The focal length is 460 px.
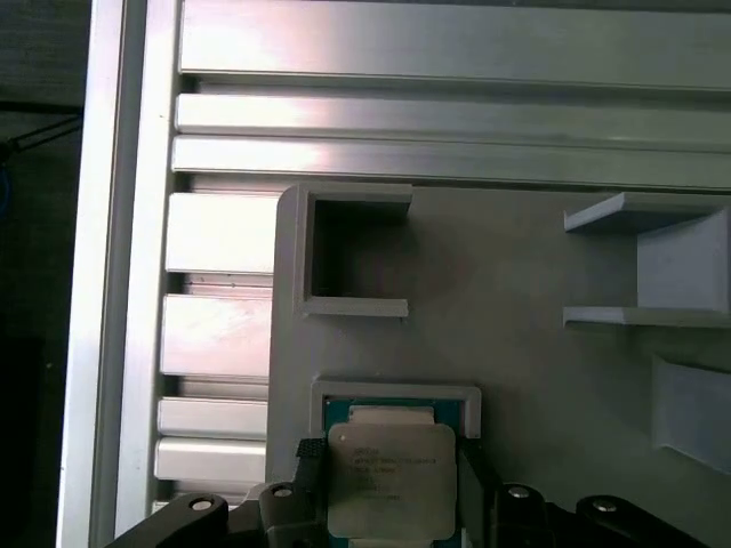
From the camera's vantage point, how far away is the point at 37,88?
3.521ft

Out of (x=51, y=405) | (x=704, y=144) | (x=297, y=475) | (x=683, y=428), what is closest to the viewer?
(x=297, y=475)

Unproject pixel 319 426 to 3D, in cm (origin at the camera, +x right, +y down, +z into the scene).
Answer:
(-1.5, 5.0, 15.2)

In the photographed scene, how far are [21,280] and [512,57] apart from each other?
120.9 centimetres

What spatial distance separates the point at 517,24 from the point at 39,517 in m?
1.30

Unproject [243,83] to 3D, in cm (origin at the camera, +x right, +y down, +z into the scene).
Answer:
(-4.8, -7.9, 18.2)

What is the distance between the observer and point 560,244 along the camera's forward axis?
0.17 metres

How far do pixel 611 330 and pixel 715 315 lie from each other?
41 mm

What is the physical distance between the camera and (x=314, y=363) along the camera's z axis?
0.545ft

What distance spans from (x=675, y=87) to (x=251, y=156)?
169 millimetres

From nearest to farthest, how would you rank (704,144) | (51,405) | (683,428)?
(683,428)
(704,144)
(51,405)

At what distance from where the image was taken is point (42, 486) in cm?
100.4

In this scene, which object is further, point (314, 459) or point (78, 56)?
point (78, 56)

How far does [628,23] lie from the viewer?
178mm

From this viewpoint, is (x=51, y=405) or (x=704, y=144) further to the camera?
(x=51, y=405)

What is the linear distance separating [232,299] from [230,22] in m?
0.11

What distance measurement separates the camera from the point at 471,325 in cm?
16.6

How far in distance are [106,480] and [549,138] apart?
0.22 meters

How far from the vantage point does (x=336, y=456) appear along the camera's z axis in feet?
0.48

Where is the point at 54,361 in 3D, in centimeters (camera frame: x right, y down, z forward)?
(-70.3, 18.8, 102.0)

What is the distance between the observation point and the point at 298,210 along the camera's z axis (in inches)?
5.19

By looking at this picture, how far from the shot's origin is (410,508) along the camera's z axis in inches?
5.77

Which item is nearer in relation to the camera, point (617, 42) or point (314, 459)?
point (314, 459)
